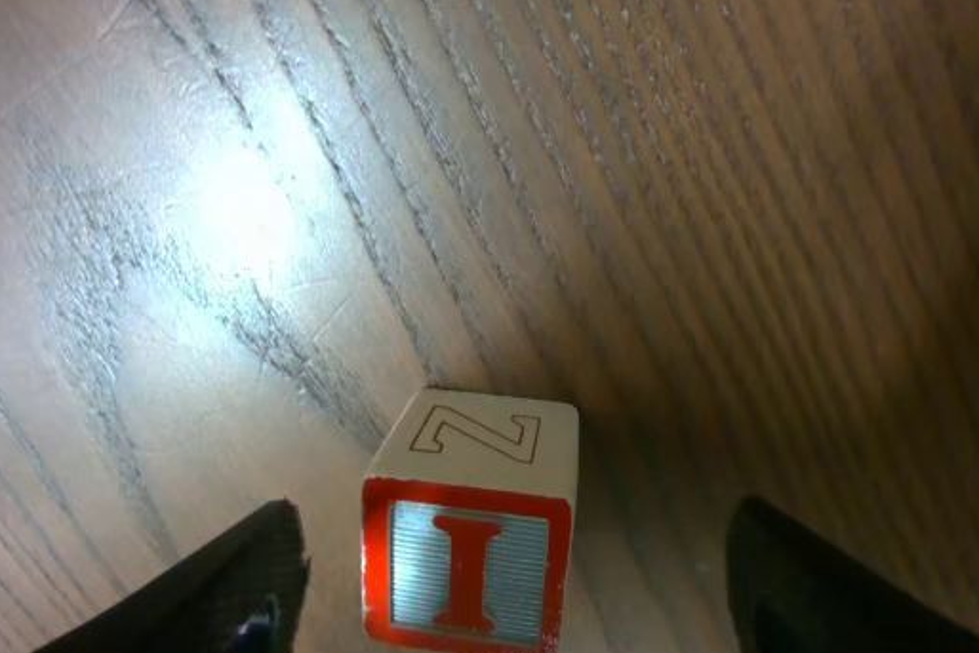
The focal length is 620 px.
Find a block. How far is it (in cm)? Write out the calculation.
Pixel: (477, 463)
Edges: (364, 514), (570, 535)
Size in pixels = √((570 - 364)² + (535 - 514)²) = 207 px
Actual size ≈ 2.8 cm
Depth = focal length · actual size / size in pixels = 620 · 2.8 / 207 = 8.4 cm
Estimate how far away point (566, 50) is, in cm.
9.3
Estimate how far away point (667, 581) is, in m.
0.118
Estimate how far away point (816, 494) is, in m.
0.109
